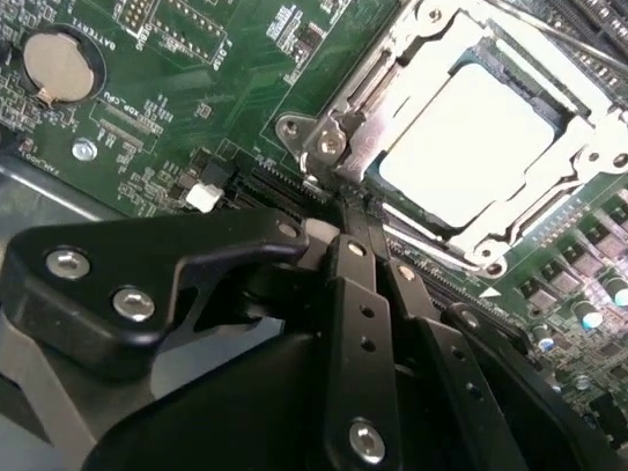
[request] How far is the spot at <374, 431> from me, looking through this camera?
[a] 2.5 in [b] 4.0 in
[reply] a
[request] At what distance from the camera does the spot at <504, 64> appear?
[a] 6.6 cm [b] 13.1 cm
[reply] b
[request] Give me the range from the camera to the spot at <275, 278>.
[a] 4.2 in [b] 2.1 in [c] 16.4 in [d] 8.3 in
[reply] a
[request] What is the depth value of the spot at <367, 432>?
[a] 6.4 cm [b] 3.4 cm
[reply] a
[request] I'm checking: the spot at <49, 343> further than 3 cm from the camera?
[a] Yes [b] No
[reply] a
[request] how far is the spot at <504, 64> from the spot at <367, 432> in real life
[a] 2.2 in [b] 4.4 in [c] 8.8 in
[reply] b
